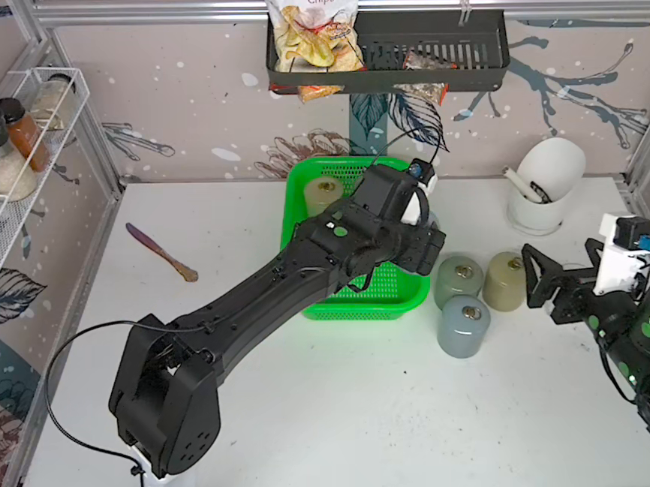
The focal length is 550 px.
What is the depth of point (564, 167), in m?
1.07
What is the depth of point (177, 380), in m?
0.46
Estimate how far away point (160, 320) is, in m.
0.50
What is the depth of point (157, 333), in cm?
48.9
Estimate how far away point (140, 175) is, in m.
1.25
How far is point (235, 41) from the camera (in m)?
1.01
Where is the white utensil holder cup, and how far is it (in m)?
(558, 164), 1.077 m
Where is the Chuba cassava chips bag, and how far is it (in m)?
(311, 4), 0.851 m
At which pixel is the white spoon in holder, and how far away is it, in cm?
(531, 193), 106.5 cm
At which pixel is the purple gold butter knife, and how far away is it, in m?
(141, 237), 1.130 m
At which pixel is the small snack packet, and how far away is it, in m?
(418, 61), 0.925 m
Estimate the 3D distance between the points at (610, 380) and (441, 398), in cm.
34.0
